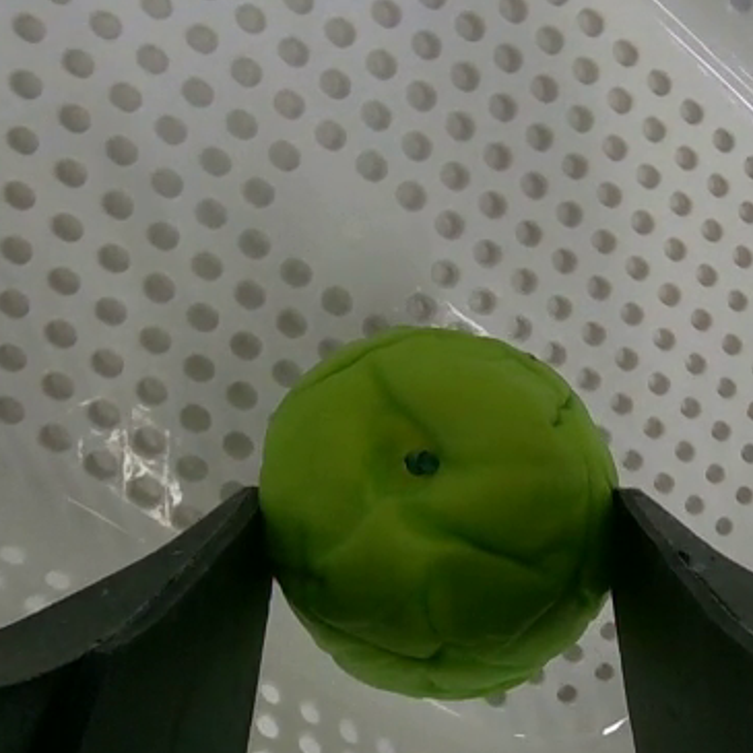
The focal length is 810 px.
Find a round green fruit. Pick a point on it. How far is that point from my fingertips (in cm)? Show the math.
Where the fingertips would meet: at (443, 504), depth ≈ 14.9 cm
Round green fruit: at (438, 485), depth ≈ 12.6 cm
Ahead = object depth − fingertip depth = 12.6 − 14.9 = -2.3 cm
Right of the fingertips ≈ 0.0 cm
Down from the fingertips ≈ -0.6 cm
Distance = √(ahead² + right² + down²) = √((-2.3)² + 0.0² + (-0.6)²) = 2.4 cm
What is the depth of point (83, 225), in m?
0.183
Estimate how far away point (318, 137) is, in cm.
19.3
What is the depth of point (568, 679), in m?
0.224
